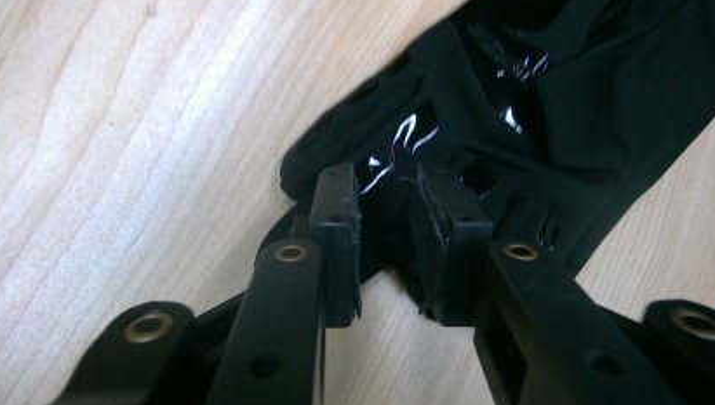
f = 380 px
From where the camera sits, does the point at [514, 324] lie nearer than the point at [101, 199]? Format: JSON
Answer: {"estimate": true}
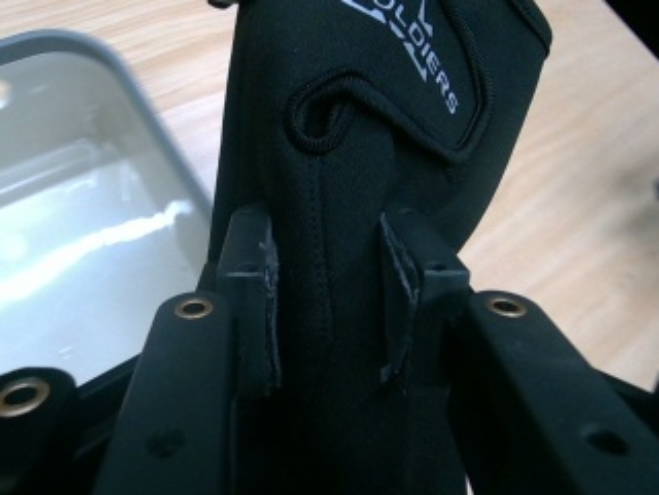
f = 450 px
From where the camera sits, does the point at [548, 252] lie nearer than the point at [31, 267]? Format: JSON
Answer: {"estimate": false}
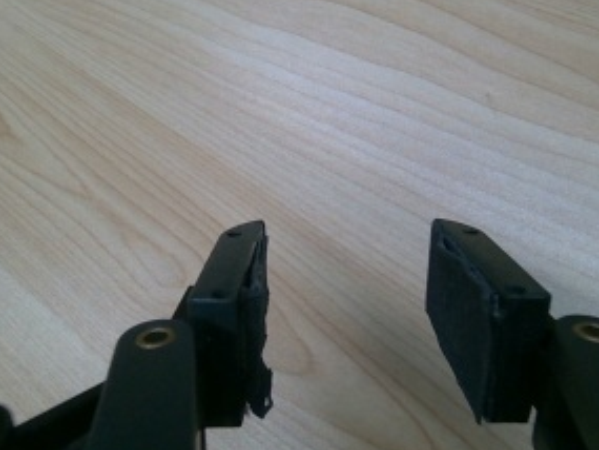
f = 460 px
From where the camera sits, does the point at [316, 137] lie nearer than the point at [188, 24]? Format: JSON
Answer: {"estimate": true}
